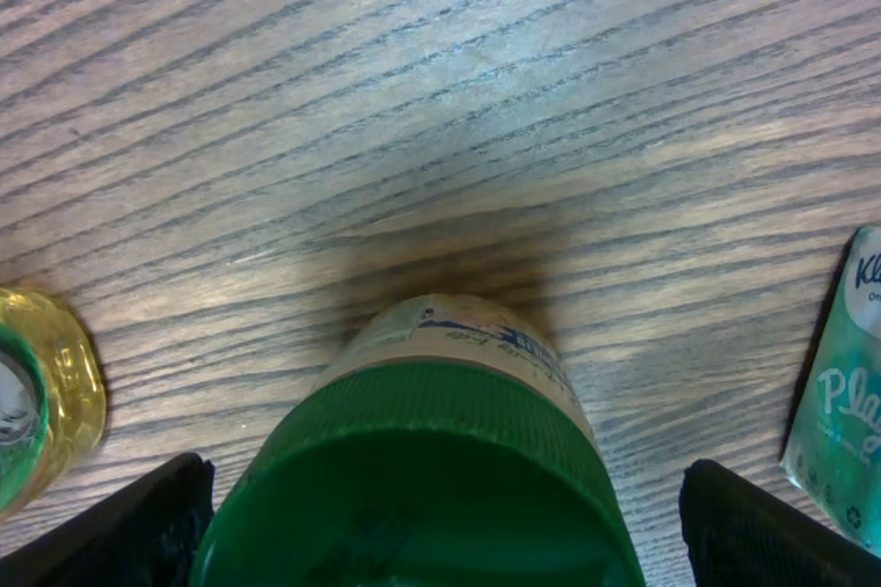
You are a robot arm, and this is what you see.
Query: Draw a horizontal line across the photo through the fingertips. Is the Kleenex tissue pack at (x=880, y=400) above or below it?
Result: Above
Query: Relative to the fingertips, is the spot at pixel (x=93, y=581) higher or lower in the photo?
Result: Lower
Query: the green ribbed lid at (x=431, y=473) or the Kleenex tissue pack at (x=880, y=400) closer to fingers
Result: The green ribbed lid
